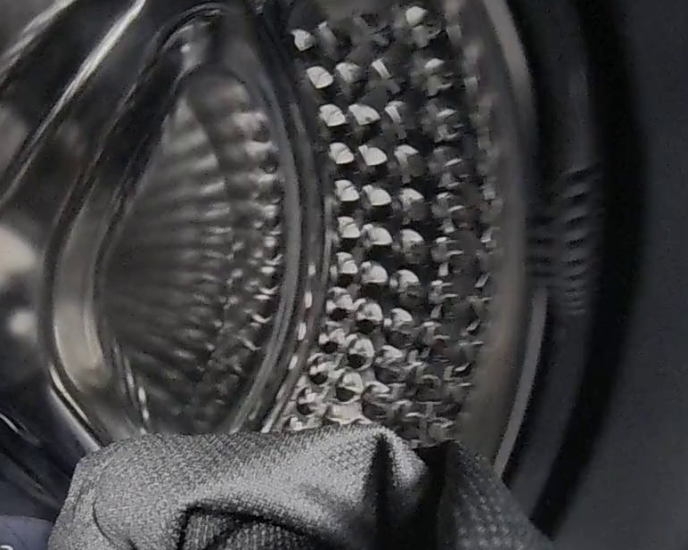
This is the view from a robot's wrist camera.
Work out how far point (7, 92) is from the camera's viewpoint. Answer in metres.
0.194

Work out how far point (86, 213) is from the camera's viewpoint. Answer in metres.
0.231

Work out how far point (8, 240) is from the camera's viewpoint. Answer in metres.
0.199

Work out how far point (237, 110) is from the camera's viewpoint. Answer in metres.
0.318

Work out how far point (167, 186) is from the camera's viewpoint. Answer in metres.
0.283

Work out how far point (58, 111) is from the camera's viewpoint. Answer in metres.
0.213

